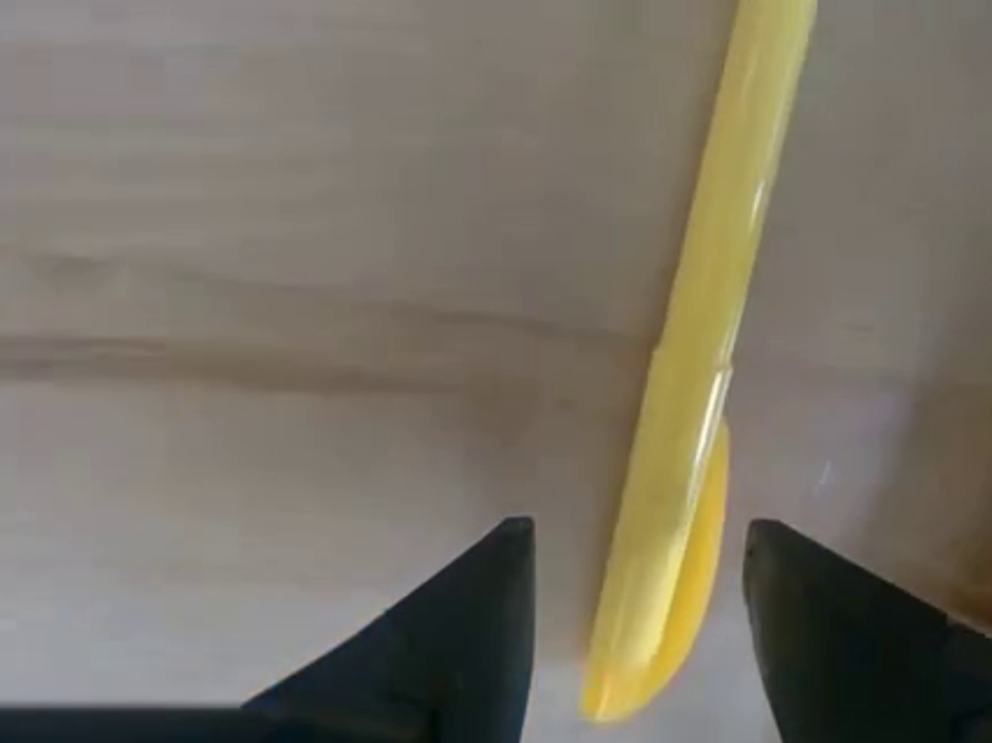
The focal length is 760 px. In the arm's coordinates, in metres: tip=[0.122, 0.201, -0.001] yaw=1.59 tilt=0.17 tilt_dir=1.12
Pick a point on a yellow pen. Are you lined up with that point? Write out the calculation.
Yellow pen: pixel (692, 399)
Where the gripper would land: (629, 501)
Gap right in the image ~ 0.009 m
Gap up in the image ~ 0.018 m
Image right, in the arm's axes = (cos(yaw), sin(yaw)) = (cos(1.59), sin(1.59)) = (-0.019, 1.000)
Image up, in the arm's axes = (-sin(yaw), cos(yaw)) = (-1.000, -0.019)
Move = gap right * image right + gap up * image up = 0.009 * (-0.019, 1.000) + 0.018 * (-1.000, -0.019) = (-0.018, 0.009) m
Target = tip + move = (0.122, 0.201) + (-0.018, 0.009) = (0.104, 0.210) m
Distance to move = sqrt((-0.018)**2 + 0.009**2) = 0.02012 m
Lined up (within 0.02 m)? 0.02012 >= 0.02, so no
